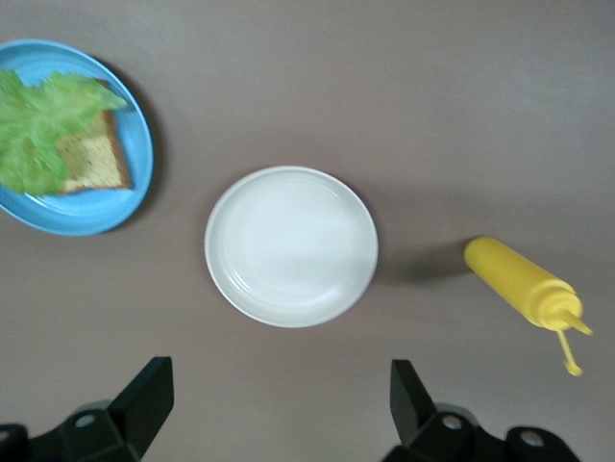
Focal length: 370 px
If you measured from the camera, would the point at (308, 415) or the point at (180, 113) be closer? The point at (180, 113)
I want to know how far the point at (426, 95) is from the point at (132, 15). ~0.318 m
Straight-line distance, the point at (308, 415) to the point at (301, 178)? ~0.346 m
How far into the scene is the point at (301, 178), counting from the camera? ~0.417 m
